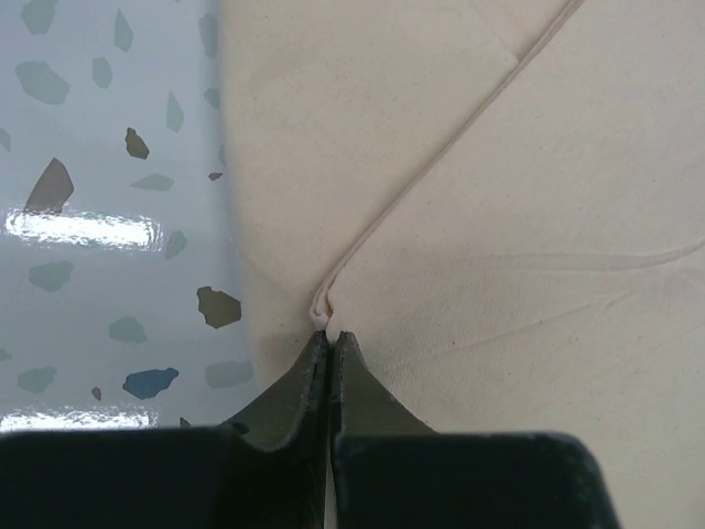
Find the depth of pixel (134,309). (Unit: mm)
164 mm from the camera.

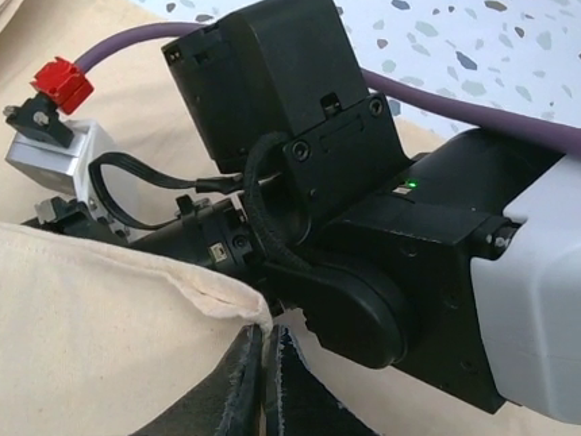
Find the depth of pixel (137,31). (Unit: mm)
264 mm from the camera.

